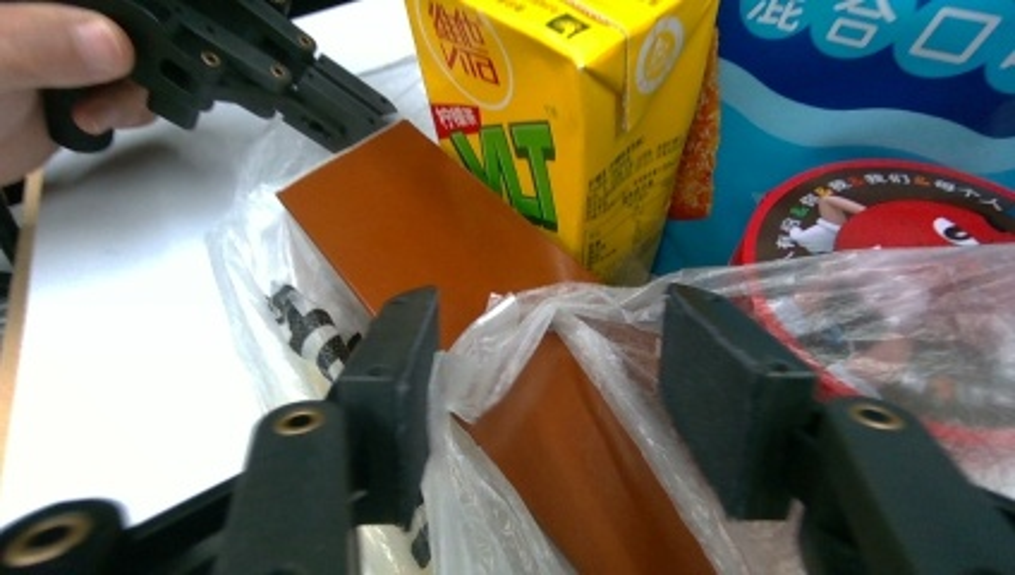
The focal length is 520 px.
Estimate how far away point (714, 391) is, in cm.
7.5
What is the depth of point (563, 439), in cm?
9.0
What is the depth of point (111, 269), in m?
0.220
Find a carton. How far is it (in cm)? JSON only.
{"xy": [561, 80], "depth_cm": 9.9}
